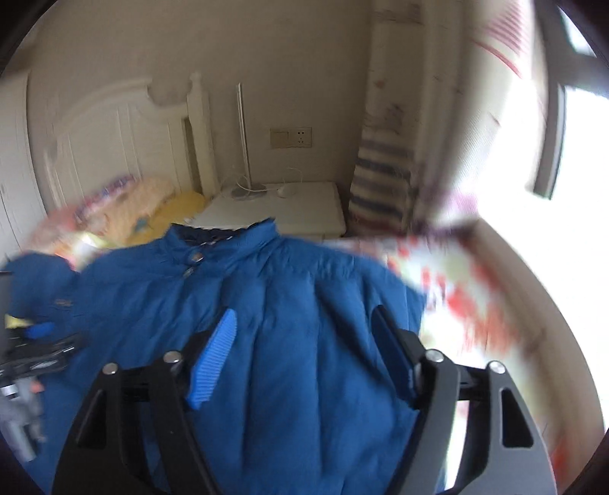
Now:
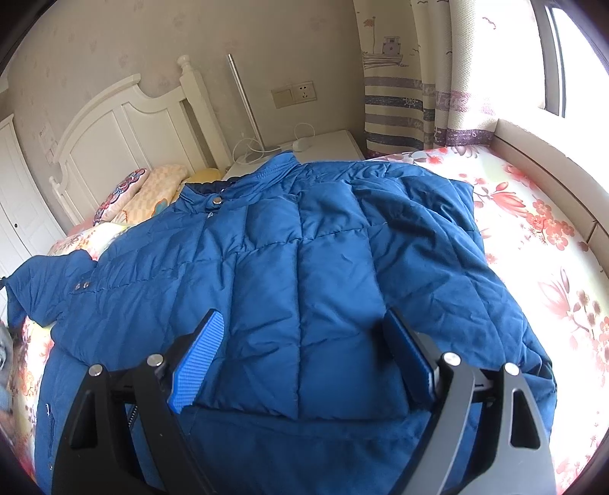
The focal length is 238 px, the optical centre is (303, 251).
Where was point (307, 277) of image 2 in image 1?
[261, 361]
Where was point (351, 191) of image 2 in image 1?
[314, 288]
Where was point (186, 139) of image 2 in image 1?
[180, 158]
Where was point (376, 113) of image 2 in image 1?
[364, 176]
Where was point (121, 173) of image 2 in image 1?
[110, 171]
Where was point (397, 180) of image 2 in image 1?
[357, 282]
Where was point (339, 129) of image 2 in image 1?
[326, 180]
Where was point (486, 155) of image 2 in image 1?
[455, 252]
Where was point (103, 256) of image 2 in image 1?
[84, 274]
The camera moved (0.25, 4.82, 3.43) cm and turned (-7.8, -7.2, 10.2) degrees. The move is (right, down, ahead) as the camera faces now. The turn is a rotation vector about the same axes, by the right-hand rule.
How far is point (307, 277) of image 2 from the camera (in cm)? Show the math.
Match in image 1: (261, 361)
Lens distortion: too large to triangulate
Depth by eye ≈ 13.8 cm
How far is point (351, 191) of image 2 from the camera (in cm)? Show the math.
Match in image 1: (314, 288)
Lens distortion: small
Without the rotation = (314, 288) rotated by (7.8, 7.2, -10.2) degrees = (347, 251)
Shift in y = 251 − 191 = 60 px
Pixels from centre = 251 − 251 = 0 px
Depth = (focal length × move down − pixels from centre × move ahead) / shift = (238 × 4.82 − 0 × 3.43) / 60 = (1147.16 − 0) / 60 = 1147.16 / 60 = 19.1 cm
